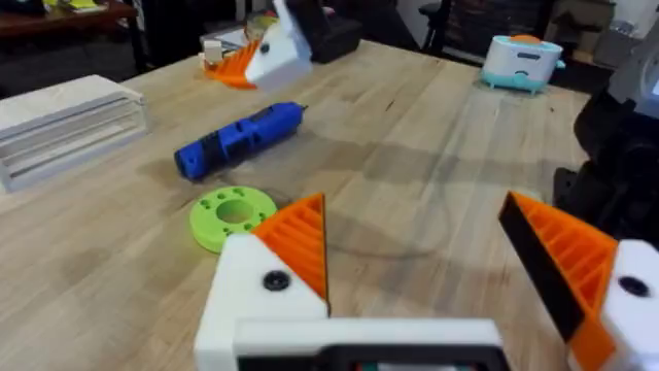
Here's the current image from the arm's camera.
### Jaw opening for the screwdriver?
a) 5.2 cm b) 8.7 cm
a

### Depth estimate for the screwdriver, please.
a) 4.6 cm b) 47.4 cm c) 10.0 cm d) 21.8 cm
b

